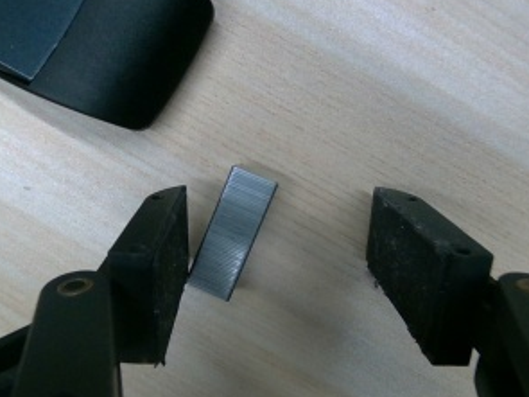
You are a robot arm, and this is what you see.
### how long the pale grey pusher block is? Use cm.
3.1cm

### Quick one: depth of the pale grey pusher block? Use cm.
9.8cm

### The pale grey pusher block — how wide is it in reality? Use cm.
1.2cm

